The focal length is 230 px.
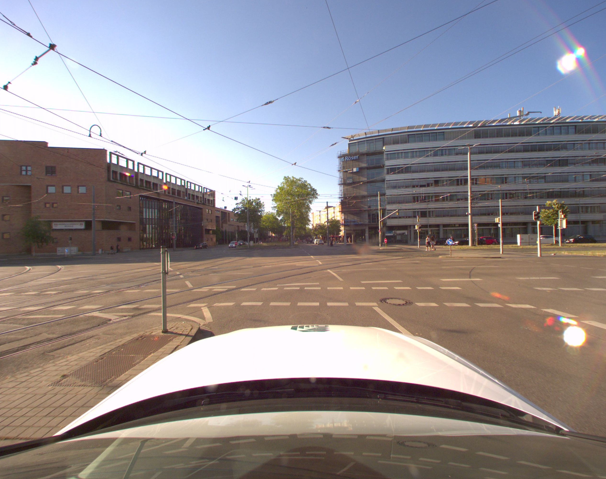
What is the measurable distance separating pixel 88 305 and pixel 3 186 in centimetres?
6352

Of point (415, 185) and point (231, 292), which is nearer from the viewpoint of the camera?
point (231, 292)

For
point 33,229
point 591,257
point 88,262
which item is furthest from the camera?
point 33,229

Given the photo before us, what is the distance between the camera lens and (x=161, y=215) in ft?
191

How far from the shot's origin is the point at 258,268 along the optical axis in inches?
529

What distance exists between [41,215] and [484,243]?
78.2 m

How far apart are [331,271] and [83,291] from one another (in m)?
9.38

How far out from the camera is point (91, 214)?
45.4 meters

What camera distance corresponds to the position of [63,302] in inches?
260

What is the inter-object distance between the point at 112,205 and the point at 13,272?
39709 mm

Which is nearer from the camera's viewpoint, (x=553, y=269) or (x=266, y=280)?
(x=266, y=280)

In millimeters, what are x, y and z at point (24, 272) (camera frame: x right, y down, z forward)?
(-17542, 2036, 14988)

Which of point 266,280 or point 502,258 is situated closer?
point 266,280

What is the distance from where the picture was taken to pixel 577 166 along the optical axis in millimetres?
46696

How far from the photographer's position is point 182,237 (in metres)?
63.4

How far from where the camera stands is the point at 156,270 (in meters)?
14.0

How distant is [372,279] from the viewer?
8.79 m

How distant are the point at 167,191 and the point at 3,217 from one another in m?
31.0

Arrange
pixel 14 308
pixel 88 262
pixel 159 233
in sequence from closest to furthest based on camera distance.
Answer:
pixel 14 308
pixel 88 262
pixel 159 233

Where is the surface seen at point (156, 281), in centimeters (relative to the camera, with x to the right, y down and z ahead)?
(-606, 172, 975)

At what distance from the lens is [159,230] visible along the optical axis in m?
57.1

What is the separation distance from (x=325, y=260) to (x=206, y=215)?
71100 mm

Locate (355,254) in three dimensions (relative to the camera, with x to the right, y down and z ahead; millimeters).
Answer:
(5674, 1532, 24593)
